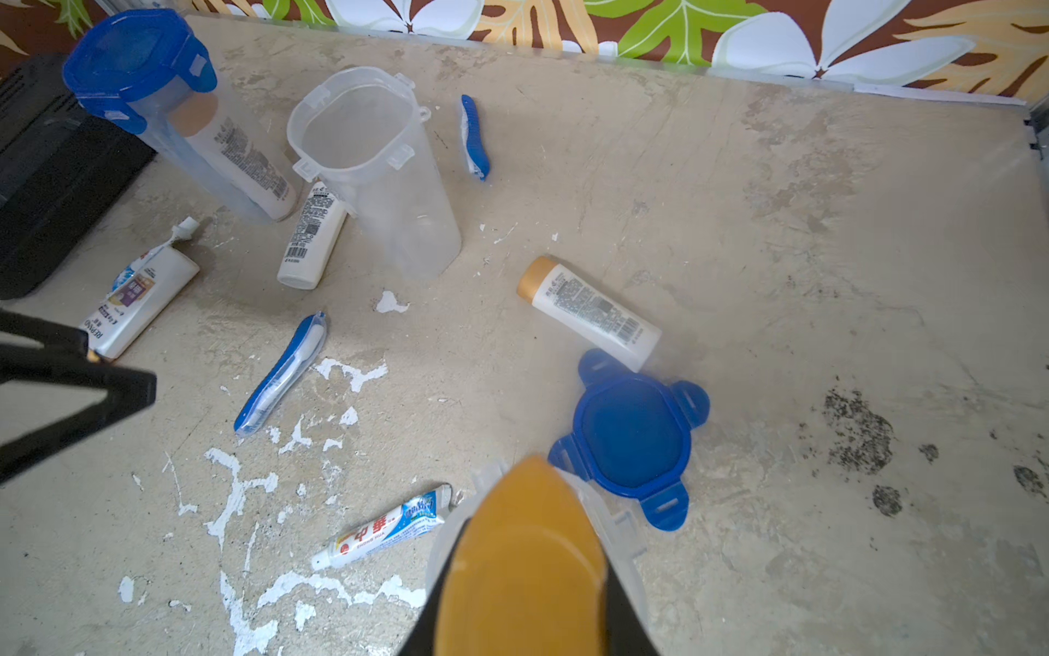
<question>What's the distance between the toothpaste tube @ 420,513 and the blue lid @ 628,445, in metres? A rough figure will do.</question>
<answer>0.16 m</answer>
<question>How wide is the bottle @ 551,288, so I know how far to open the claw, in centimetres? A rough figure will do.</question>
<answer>3 cm</answer>
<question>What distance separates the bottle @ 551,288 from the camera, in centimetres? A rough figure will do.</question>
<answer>30 cm</answer>
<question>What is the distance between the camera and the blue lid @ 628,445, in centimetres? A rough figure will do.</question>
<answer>27 cm</answer>
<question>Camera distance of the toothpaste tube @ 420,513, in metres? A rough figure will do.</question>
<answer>0.26 m</answer>
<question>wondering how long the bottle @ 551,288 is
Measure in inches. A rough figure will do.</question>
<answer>5 in</answer>
